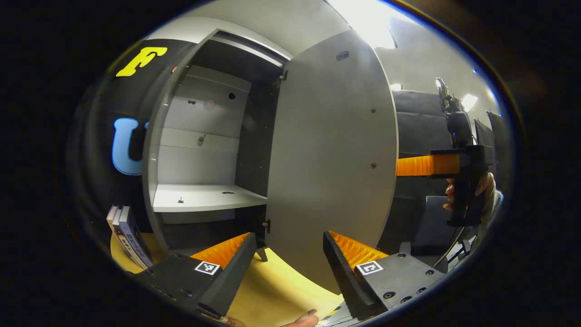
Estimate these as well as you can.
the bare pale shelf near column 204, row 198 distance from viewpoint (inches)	14.1
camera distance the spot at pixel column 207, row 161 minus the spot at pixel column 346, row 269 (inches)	18.9
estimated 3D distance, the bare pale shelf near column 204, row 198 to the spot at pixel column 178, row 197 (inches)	3.3
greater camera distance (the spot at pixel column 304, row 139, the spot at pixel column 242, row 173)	spot at pixel column 242, row 173
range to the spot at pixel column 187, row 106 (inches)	17.8
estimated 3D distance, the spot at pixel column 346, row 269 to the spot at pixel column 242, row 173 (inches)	23.2
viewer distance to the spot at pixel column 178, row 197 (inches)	12.3
